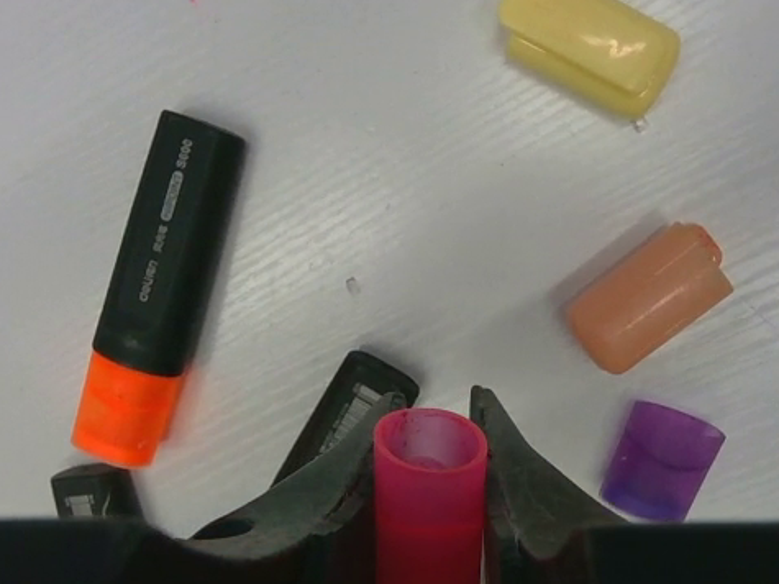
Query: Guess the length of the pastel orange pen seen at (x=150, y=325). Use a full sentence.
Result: The longest side of the pastel orange pen seen at (x=150, y=325) is approximately 10.5 centimeters.
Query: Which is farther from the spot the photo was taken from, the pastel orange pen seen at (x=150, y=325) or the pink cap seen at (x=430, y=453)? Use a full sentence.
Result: Looking at the pastel orange pen seen at (x=150, y=325) and the pink cap seen at (x=430, y=453), the one further back is the pastel orange pen.
